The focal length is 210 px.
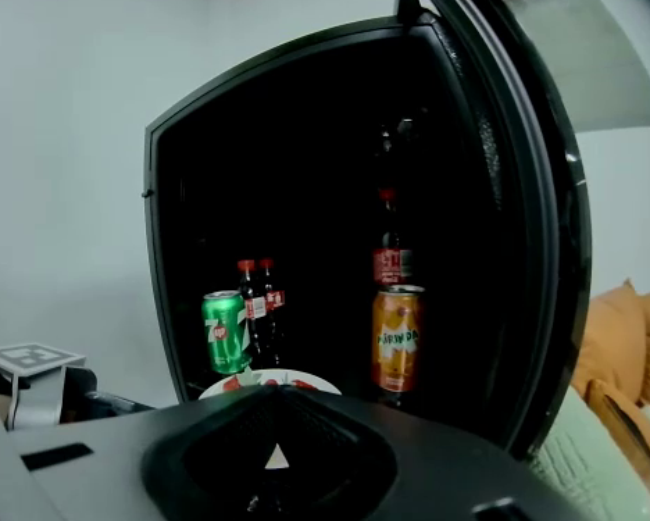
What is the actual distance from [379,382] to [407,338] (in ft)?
0.213

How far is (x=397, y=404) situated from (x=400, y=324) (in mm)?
101

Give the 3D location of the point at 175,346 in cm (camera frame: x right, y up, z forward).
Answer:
(-18.9, -10.9, 21.1)

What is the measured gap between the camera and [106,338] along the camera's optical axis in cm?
30.2

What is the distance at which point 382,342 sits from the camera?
8.72 inches

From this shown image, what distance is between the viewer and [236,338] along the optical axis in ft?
0.829

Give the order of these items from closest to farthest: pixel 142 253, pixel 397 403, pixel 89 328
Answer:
pixel 397 403 → pixel 89 328 → pixel 142 253

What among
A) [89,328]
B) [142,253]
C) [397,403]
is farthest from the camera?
[142,253]

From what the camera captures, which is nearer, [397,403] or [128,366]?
[397,403]

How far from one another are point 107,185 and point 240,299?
48.4 centimetres

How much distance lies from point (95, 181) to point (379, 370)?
0.691 meters

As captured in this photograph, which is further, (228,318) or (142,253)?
(142,253)

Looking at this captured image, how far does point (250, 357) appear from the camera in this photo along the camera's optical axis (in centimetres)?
27.3

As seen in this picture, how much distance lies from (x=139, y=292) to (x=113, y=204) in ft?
0.786

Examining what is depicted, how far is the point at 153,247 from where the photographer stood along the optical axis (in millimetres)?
212

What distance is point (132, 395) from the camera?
1.077 ft

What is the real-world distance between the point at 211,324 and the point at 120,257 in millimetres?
382

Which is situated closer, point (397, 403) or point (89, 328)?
point (397, 403)

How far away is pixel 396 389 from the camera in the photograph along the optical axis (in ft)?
0.692

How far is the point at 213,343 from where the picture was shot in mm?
241

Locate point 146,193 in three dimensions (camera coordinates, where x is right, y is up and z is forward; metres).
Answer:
(-0.230, 0.097, 0.213)

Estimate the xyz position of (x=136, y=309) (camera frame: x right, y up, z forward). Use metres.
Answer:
(-0.476, -0.115, 0.392)

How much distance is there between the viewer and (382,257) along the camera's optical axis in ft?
0.936
